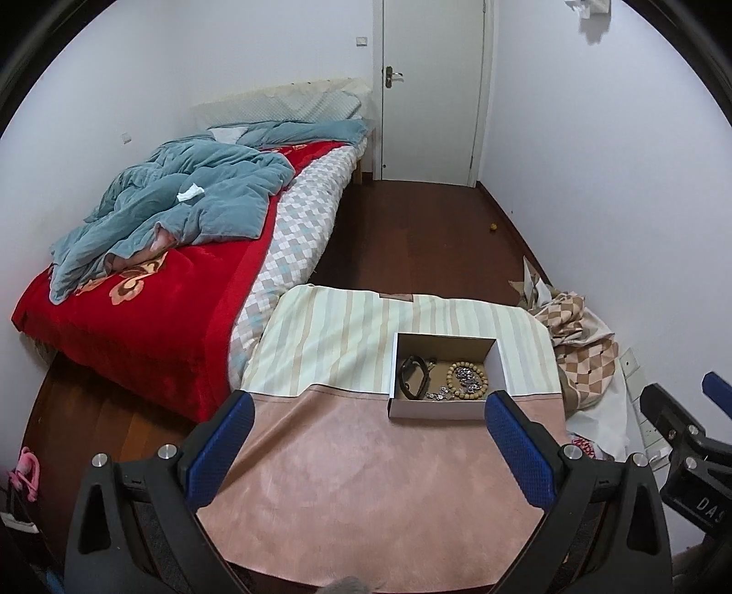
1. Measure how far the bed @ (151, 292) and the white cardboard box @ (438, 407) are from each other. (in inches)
Approx. 26.3 in
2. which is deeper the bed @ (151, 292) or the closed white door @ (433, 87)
The closed white door
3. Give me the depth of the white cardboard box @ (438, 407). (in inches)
Approx. 14.7 in
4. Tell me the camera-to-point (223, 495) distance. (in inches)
Approx. 12.1 in
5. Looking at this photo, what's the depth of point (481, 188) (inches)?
Approx. 84.0 in
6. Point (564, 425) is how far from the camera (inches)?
Approx. 15.0 in
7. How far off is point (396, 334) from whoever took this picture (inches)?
Approx. 17.5 in
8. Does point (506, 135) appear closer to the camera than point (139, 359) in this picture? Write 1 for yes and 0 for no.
0
